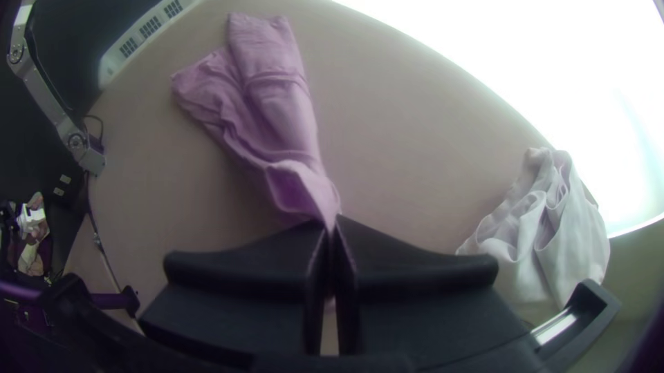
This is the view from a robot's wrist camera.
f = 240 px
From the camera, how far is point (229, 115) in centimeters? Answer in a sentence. It's about 33.3 cm away.
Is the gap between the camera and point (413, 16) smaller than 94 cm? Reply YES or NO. YES
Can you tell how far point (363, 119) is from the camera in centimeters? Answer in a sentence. The depth is 34.8 cm.
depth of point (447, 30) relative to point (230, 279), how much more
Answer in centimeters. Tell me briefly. 39.4 cm behind.
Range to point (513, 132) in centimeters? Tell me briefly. Looks like 32.6 cm.
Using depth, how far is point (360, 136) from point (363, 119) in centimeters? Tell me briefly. ~2.8 cm
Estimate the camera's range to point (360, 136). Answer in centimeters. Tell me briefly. Maybe 33.7 cm.
